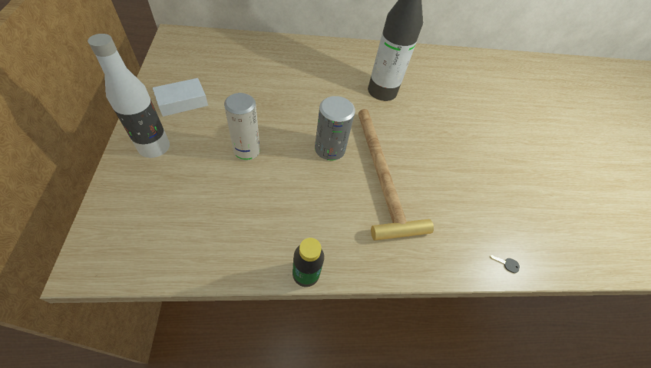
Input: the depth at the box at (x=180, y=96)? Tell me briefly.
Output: About 690 mm.
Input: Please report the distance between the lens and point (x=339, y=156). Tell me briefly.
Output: Roughly 670 mm.
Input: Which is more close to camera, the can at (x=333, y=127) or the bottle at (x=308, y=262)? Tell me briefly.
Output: The nearer one is the bottle.
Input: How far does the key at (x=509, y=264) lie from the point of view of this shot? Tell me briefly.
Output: About 583 mm from the camera.
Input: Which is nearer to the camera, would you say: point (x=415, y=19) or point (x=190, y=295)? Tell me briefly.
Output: It looks like point (x=190, y=295) is nearer.
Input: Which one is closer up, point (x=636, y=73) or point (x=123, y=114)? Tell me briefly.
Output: point (x=123, y=114)
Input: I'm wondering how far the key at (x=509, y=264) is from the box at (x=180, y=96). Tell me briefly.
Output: About 728 mm, straight-line.
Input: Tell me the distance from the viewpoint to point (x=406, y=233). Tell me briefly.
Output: Looks like 576 mm.
